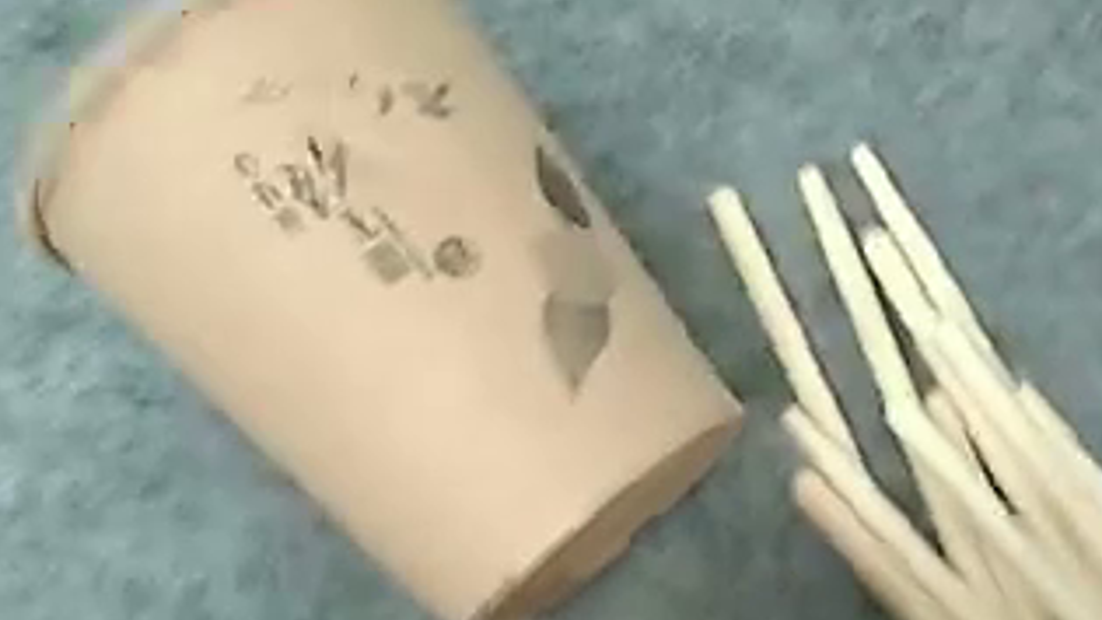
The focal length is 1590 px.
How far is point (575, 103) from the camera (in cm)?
27.5
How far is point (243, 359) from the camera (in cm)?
20.1
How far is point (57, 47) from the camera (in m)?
0.27
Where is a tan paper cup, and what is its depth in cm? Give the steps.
Position in the image: (302, 169)
Edge pixels: (240, 425), (541, 122)
Span in the image = sqrt((541 - 240)**2 + (425 - 122)**2) = 427 px
True span ~ 5.6 cm
Depth = focal length * true span / span in the image = 1590 * 5.6 / 427 = 20.9 cm
